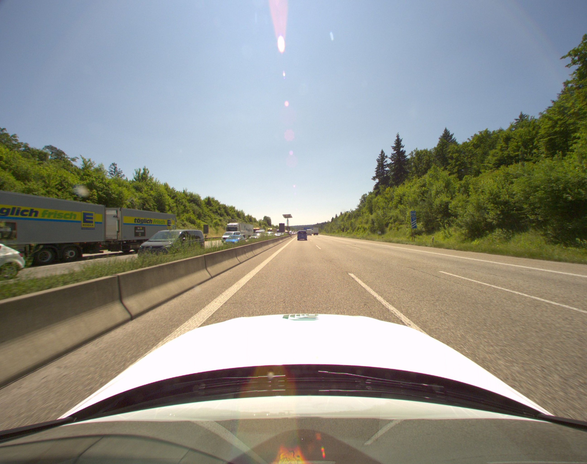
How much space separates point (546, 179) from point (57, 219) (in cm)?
3129

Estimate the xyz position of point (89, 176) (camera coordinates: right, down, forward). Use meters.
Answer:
(-33.23, -8.57, 35.07)

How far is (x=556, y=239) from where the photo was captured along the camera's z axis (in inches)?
563

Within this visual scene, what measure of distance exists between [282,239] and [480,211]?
25.7 metres

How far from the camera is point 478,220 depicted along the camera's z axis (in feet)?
71.6

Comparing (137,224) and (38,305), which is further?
(137,224)

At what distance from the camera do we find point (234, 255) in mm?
10548

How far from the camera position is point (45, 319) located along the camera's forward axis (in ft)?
9.16

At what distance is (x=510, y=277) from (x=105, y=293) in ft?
34.0

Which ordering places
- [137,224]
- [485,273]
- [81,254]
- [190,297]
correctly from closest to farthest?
[190,297] → [485,273] → [81,254] → [137,224]

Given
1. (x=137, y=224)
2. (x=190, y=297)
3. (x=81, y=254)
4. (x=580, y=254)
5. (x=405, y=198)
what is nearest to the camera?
(x=190, y=297)

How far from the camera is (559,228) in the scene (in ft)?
49.7

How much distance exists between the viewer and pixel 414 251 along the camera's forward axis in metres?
16.2

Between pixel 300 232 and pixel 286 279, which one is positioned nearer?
pixel 286 279

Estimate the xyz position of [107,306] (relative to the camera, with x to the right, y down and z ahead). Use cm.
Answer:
(-312, 123, 361)

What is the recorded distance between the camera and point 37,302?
2.72m

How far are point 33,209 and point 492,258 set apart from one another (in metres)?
24.3

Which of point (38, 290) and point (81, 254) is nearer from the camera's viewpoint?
point (38, 290)

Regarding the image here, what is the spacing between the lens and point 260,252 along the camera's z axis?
16.2 metres

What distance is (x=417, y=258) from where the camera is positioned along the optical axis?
39.6 ft

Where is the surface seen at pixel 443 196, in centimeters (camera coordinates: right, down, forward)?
(1941, -449, 2925)

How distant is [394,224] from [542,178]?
32.4 m

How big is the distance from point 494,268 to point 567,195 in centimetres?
1084
